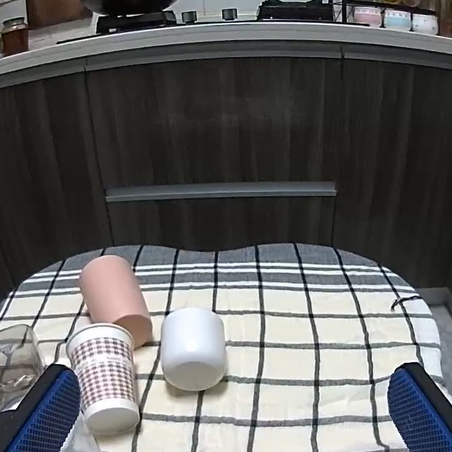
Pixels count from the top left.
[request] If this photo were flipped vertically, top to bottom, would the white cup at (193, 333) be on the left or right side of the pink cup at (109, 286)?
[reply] right
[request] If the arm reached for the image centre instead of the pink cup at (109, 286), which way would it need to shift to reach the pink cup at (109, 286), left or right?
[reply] left
